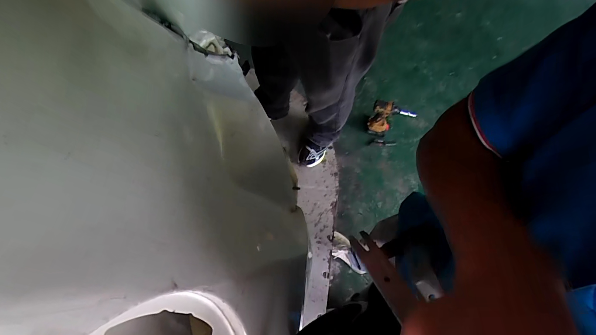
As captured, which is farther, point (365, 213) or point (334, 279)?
point (365, 213)

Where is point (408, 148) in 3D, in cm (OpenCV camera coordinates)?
(62.0, -10.7, 153.4)

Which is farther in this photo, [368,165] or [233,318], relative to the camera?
[368,165]

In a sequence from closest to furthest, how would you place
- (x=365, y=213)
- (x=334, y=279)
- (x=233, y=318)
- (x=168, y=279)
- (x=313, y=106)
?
(x=168, y=279) < (x=233, y=318) < (x=313, y=106) < (x=334, y=279) < (x=365, y=213)

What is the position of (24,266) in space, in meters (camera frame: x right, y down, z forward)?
(-0.100, 0.036, 0.100)

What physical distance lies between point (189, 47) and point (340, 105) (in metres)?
0.683

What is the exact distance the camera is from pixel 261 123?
0.376 metres

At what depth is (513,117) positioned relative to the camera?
9.60 inches

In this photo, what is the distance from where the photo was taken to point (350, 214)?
144.2 centimetres

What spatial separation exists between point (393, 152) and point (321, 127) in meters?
0.569

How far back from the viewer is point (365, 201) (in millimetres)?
1450

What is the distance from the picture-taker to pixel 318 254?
1128mm

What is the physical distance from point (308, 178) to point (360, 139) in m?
0.461

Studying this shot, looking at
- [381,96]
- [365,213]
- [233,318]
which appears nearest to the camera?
[233,318]

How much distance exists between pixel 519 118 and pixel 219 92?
299 mm

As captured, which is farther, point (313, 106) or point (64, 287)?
point (313, 106)

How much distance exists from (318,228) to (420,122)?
91.9cm

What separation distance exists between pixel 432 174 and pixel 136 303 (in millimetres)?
308

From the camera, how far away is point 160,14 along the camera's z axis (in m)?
0.257

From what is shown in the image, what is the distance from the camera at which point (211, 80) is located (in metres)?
0.306

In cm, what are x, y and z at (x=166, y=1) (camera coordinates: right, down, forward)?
(-11.8, -14.9, 24.6)

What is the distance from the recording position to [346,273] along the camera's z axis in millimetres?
1301

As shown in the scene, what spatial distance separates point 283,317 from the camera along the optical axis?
0.273m
